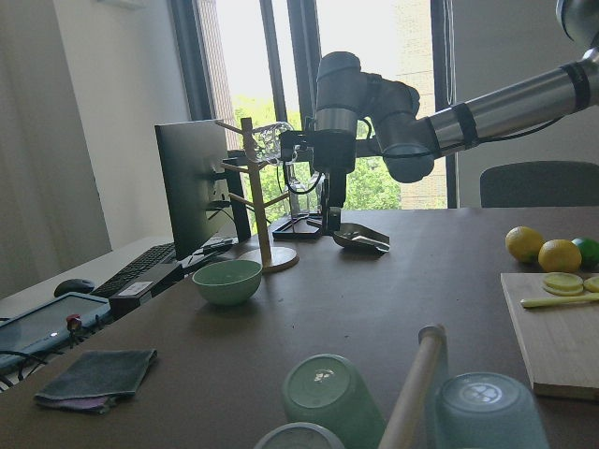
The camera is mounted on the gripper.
Which one is closer up, the spot at pixel 254,360 or the spot at pixel 183,163?
1. the spot at pixel 183,163
2. the spot at pixel 254,360
2
i need the depth for the spot at pixel 450,220
1. 0.8 m
2. 1.9 m
3. 1.2 m
3
is the spot at pixel 359,232 behind the spot at pixel 61,168 depth-wise
1. Yes
2. No
2
distance camera the spot at pixel 30,195
1. 4.7 m
2. 8.7 m
3. 16.3 m
4. 2.5 m
4
From where this photo was taken, how far away is the spot at pixel 30,205?
1. 1.3 m
2. 2.5 m
2
